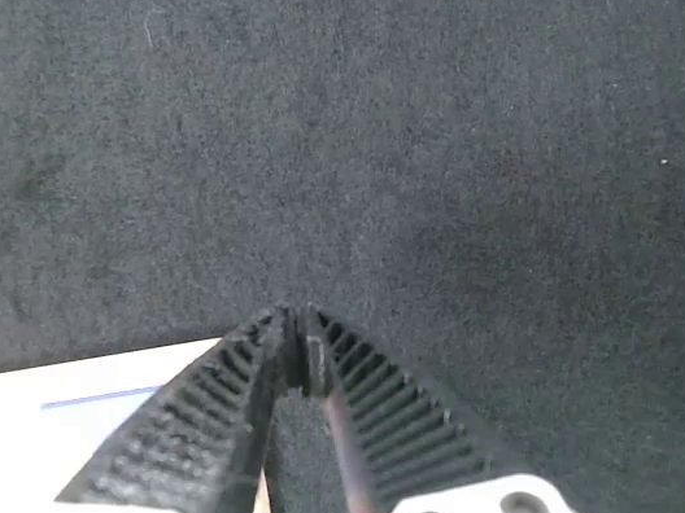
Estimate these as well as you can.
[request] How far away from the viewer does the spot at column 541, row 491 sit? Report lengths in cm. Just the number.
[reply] 7.9
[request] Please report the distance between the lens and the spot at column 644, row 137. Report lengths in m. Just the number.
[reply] 0.155
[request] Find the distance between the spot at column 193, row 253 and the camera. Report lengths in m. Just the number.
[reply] 0.169
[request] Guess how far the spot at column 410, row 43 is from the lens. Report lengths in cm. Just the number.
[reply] 16.2
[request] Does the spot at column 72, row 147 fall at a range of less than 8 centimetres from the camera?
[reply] No.
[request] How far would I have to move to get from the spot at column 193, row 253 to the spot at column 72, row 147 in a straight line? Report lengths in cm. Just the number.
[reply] 4.8
